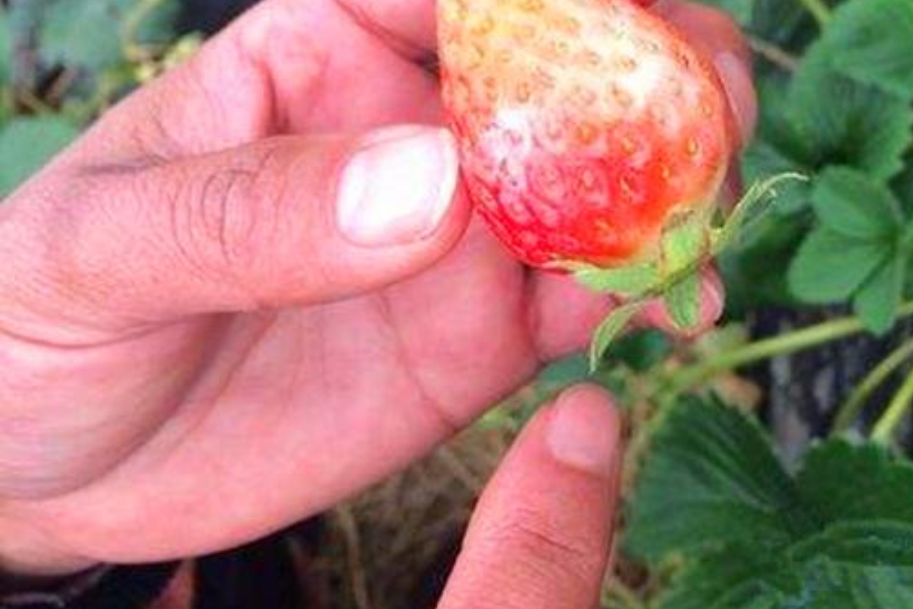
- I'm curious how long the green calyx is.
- 4 cm
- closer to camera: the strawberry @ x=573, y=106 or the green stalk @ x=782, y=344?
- the strawberry
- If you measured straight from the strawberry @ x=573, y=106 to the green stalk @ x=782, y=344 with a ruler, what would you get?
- 13 cm
